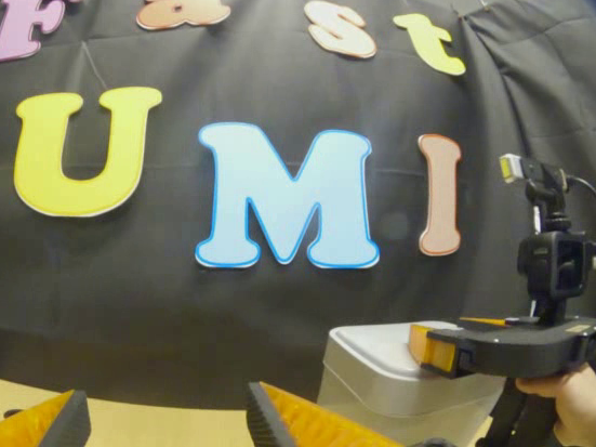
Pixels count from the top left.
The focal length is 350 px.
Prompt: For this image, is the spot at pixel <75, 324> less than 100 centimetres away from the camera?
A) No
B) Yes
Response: B)

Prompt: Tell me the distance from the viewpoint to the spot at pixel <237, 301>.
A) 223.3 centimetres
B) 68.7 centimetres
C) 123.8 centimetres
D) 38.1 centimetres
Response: B)

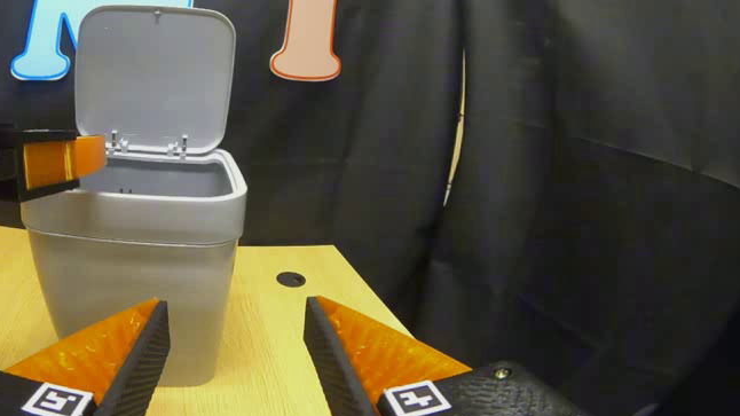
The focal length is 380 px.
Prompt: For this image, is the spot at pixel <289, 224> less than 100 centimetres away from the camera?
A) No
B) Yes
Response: B)

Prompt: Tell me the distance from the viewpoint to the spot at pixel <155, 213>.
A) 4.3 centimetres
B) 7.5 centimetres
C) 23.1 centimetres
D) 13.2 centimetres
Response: C)

